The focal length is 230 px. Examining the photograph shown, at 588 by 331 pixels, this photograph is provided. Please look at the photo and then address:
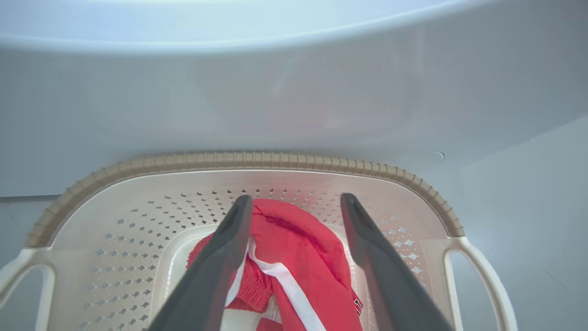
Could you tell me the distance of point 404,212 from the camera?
6.64 inches
